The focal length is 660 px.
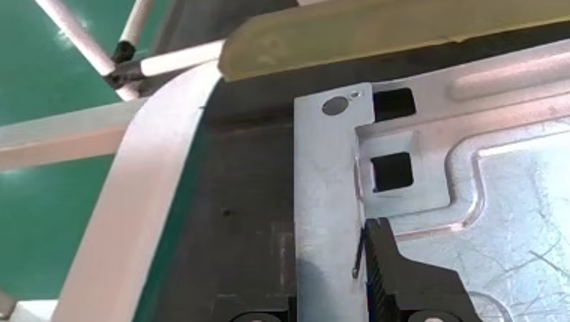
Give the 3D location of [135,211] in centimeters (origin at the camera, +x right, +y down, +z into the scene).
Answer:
(-6.7, 2.3, 29.5)

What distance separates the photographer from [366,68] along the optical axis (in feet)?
0.970

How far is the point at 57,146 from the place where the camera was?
1.800 feet

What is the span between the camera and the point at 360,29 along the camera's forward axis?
1.004 feet

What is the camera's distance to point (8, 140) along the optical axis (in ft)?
1.903

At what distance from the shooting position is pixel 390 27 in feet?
0.980

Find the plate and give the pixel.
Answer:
(542,232)

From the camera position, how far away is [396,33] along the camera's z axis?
0.969 feet

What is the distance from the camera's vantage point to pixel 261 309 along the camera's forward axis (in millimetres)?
126

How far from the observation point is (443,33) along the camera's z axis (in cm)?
28.4

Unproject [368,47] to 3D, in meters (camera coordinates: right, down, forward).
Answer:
(0.037, -0.050, 0.299)
